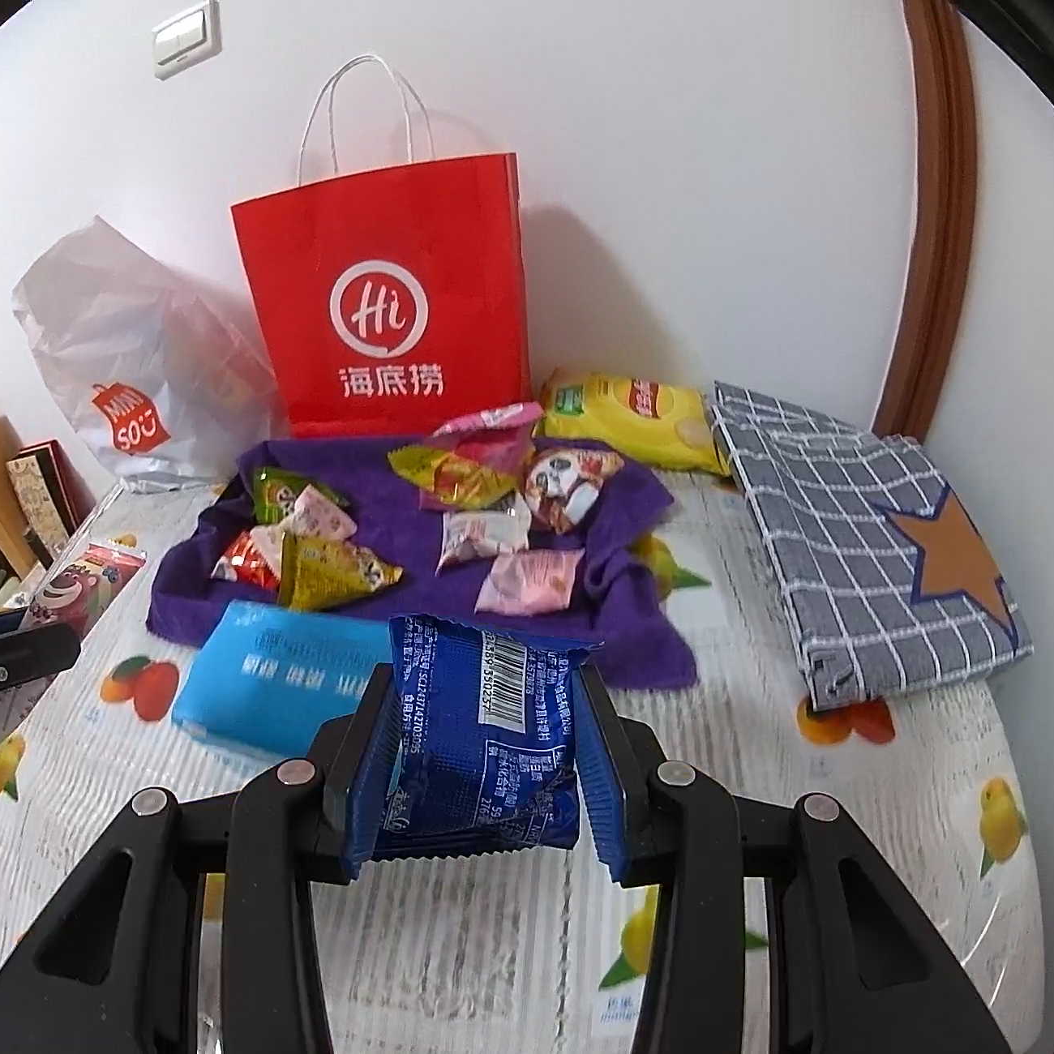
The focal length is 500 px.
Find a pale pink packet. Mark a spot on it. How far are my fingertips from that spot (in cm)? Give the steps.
Where the fingertips would meet: at (490, 689), depth ~ 12.9 cm
Pale pink packet: at (527, 583), depth ~ 31.6 cm
Forward = object depth - fingertip depth = 31.6 - 12.9 = 18.7 cm
Right of the fingertips ~ 2.5 cm
Down from the fingertips ~ -1.6 cm
Straight-line distance = sqrt(forward**2 + right**2 + down**2) = sqrt(18.7**2 + 2.5**2 + (-1.6)**2) = 18.9 cm
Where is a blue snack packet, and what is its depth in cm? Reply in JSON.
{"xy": [486, 744], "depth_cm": 10.1}
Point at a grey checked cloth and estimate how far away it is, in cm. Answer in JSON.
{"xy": [820, 485], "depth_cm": 37.8}
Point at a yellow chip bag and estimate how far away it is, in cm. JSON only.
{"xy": [324, 572], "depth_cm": 31.4}
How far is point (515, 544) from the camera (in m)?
0.337
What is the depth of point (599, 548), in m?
0.325
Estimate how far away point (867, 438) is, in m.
0.413
